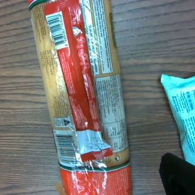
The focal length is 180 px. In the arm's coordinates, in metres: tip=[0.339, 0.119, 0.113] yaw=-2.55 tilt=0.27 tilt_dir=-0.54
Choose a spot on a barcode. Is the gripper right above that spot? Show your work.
Barcode: pixel (57, 30)
Spot straight below the gripper: (86, 117)
Error right in the image ≈ -0.029 m
Error up in the image ≈ 0.083 m
Image right, in the arm's axes = (cos(yaw), sin(yaw)) = (cos(-2.55), sin(-2.55)) = (-0.830, -0.558)
Image up, in the arm's axes = (-sin(yaw), cos(yaw)) = (0.558, -0.830)
Move = error right × image right + error up × image up = -0.029 × (-0.830, -0.558) + 0.083 × (0.558, -0.830) = (0.070, -0.053) m
Goal = tip + move = (0.339, 0.119) + (0.070, -0.053) = (0.409, 0.066) m
Length of the move = √(0.070² + (-0.053)²) = 0.088 m
Lined up (within 0.02 m)? 0.088 ≥ 0.02, so no
